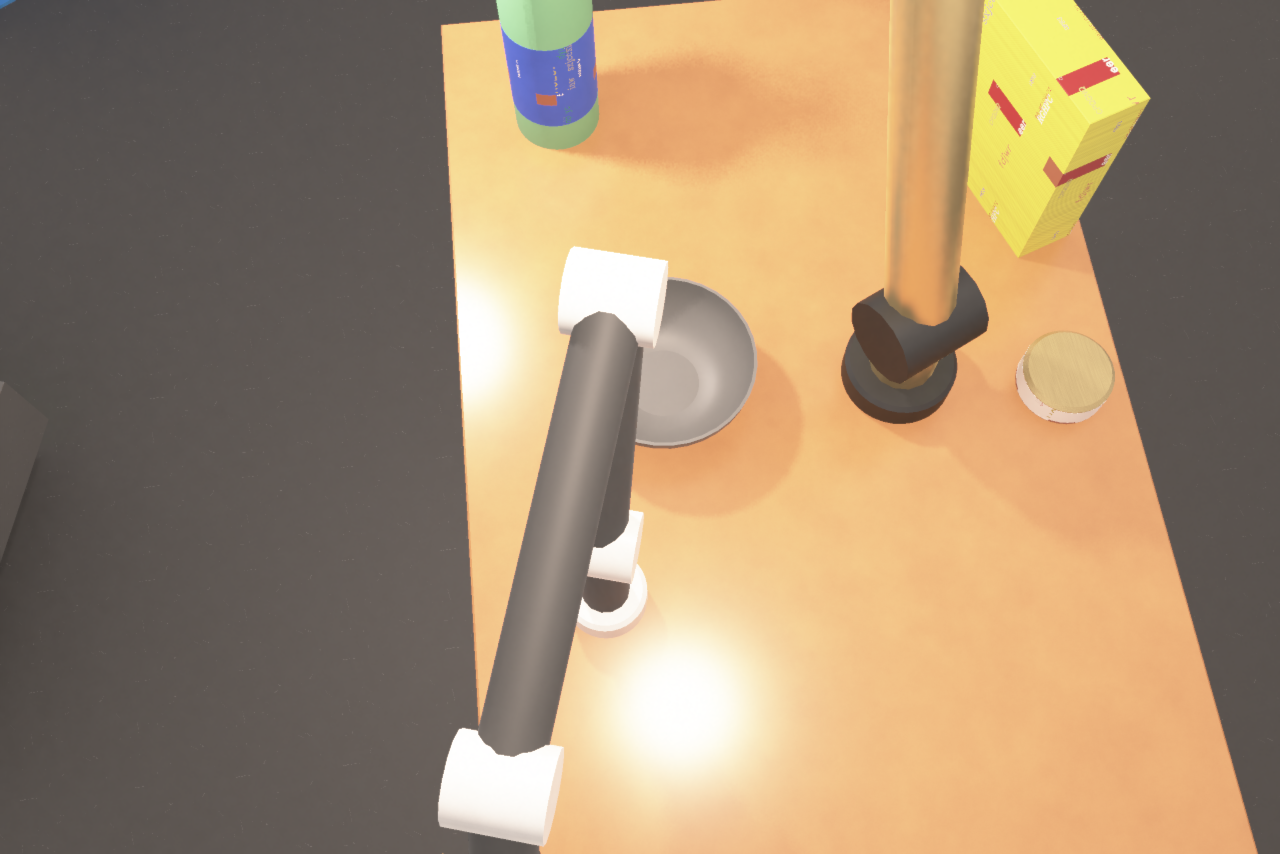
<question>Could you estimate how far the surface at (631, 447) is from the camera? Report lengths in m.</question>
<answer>~0.851 m</answer>
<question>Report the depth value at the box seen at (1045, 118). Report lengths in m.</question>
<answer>~1.081 m</answer>
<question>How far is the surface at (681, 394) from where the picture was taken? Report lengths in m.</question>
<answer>~1.170 m</answer>
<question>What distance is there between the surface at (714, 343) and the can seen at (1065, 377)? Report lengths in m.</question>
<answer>~0.327 m</answer>
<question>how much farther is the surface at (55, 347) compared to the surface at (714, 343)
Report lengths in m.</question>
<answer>~1.074 m</answer>
